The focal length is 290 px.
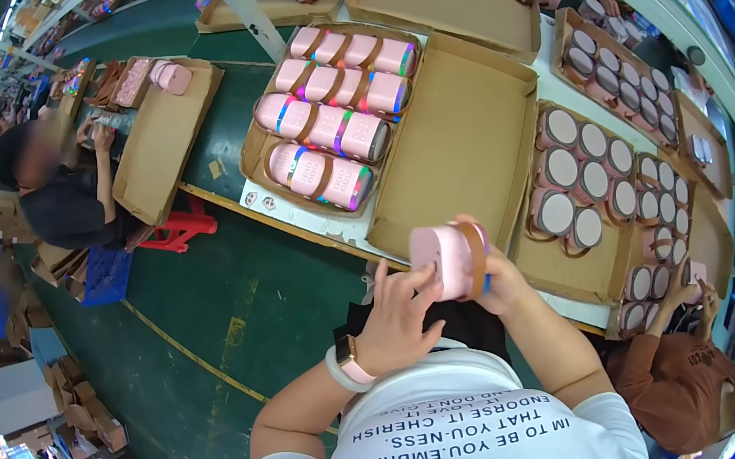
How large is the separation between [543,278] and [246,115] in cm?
83.7

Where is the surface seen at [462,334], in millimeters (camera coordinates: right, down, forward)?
(152, 167, 422)

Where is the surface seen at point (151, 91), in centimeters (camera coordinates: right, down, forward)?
(-74.2, -48.3, 70.7)

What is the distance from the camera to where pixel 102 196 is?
0.68 m

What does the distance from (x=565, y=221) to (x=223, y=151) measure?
2.777 feet

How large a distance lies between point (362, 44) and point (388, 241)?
0.43m

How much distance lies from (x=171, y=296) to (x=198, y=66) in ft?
4.59

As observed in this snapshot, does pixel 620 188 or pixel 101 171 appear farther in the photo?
pixel 101 171

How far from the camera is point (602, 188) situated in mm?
495

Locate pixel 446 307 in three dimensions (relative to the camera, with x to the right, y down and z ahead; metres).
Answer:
(0.144, 0.142, 0.501)

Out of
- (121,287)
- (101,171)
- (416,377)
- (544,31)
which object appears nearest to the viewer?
(416,377)

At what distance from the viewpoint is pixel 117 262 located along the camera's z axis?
4.517 ft

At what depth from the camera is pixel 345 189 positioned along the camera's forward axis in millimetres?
540

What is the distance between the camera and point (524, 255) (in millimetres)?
586

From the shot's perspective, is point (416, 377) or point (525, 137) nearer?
point (416, 377)

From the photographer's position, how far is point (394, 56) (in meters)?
0.53

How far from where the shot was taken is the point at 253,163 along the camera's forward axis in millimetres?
637

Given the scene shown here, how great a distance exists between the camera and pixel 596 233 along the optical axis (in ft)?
1.60

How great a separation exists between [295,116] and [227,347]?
53.77 inches

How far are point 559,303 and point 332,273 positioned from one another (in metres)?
1.04

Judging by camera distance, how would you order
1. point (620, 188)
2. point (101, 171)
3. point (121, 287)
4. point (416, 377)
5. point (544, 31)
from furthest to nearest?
point (121, 287), point (101, 171), point (544, 31), point (620, 188), point (416, 377)

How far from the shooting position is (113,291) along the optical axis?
134.4cm
